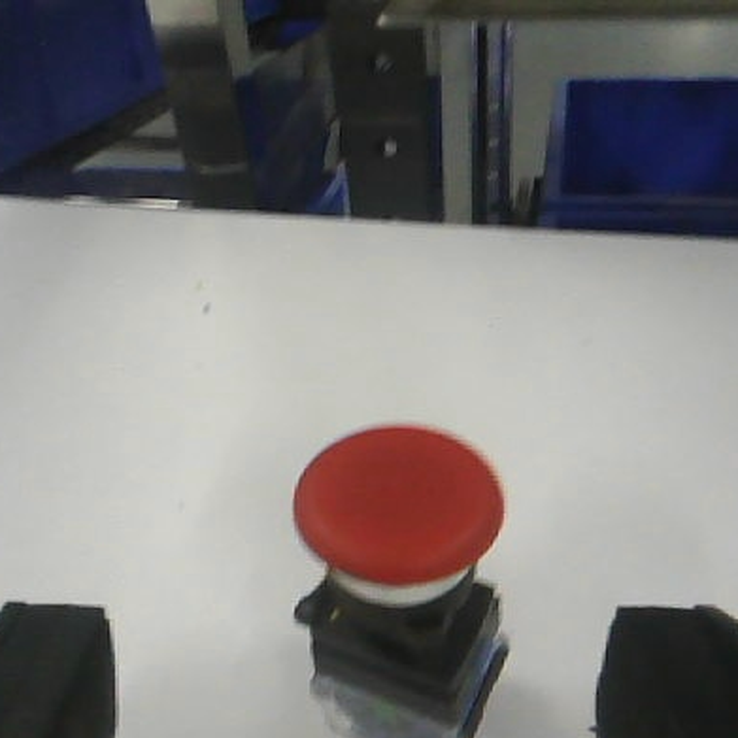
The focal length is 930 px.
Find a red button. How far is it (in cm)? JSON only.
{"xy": [397, 504], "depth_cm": 14.7}
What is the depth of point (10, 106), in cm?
51.9
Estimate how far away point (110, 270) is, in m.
0.359
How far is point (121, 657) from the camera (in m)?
0.219
